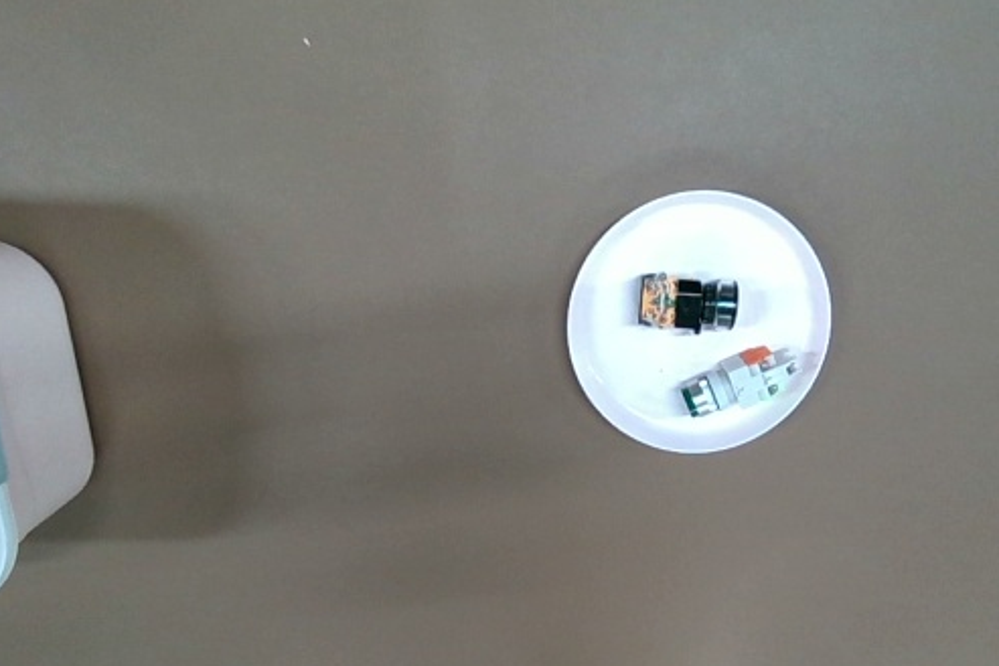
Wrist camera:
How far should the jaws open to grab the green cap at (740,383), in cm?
3.9 cm

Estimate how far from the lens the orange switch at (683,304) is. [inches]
20.8 in

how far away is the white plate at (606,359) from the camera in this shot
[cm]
56.7 cm

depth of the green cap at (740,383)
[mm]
551 mm

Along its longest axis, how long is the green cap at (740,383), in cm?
8.6 cm

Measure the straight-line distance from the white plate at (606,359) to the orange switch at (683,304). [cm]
7.1 cm

